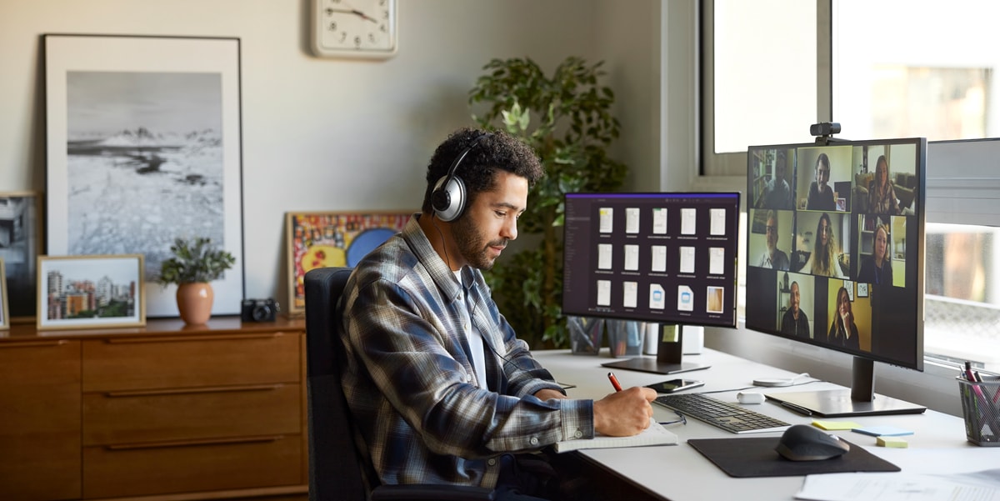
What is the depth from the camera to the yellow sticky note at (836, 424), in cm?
186.2
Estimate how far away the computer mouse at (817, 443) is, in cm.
160.4
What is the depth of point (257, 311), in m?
3.619
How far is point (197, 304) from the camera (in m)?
3.557
